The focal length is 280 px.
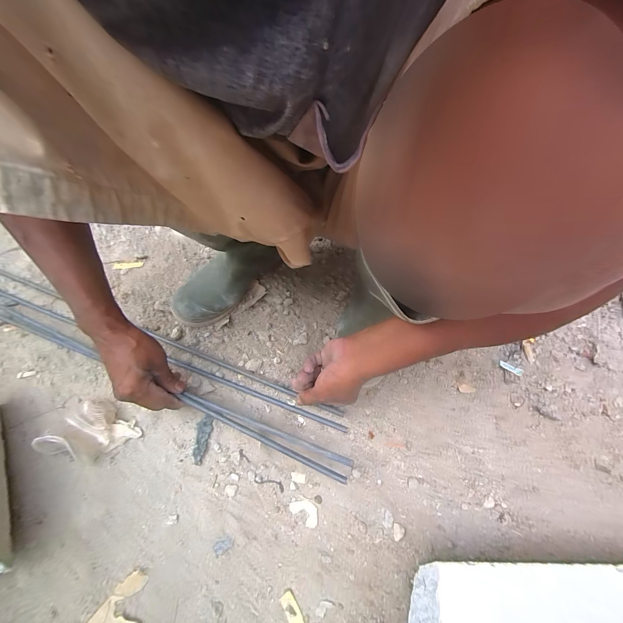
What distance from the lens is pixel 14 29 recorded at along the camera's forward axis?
5.52 inches

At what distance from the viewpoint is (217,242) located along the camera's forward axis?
366mm

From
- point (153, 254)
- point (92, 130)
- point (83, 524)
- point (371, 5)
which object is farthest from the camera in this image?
point (153, 254)

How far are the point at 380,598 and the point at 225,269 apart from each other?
491 millimetres

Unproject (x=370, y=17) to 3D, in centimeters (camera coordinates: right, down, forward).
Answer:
(2.5, -12.7, 12.2)

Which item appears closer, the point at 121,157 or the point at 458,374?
the point at 121,157

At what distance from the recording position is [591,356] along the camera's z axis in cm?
46.7

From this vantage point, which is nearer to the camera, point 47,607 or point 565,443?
point 47,607

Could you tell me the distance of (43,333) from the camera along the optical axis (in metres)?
0.463

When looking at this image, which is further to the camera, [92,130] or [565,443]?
[565,443]

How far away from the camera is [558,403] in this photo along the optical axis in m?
0.429

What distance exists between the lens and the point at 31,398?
1.442ft

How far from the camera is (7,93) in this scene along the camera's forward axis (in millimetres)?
155

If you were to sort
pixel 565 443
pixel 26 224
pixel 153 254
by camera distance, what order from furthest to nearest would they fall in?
1. pixel 153 254
2. pixel 565 443
3. pixel 26 224

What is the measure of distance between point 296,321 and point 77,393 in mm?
367

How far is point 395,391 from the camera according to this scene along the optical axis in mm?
445

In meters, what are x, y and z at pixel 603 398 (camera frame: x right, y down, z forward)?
(0.446, 0.133, 0.431)

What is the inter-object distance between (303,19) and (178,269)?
0.543 metres

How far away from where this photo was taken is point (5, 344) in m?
0.495

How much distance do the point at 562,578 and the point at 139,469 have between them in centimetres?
47.4

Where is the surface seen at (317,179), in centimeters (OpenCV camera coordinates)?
(0.7, -14.2, 30.2)

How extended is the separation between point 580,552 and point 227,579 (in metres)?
0.400

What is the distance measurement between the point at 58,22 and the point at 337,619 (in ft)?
1.711
